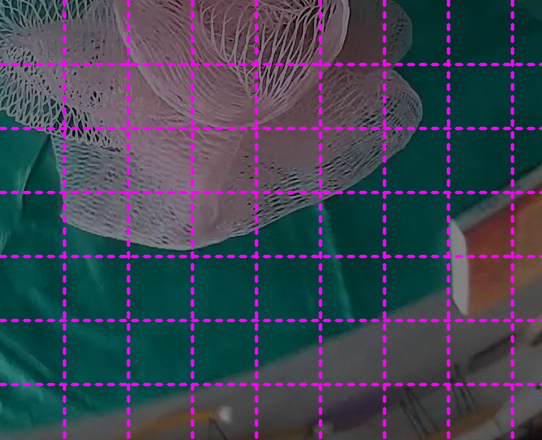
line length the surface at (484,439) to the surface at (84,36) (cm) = 269
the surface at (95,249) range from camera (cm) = 28
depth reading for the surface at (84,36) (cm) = 10
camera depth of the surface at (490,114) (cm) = 30
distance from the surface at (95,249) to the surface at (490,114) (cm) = 26
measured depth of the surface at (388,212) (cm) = 34
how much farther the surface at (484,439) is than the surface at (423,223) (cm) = 188
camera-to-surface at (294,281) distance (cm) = 36
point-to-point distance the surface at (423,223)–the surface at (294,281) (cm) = 10
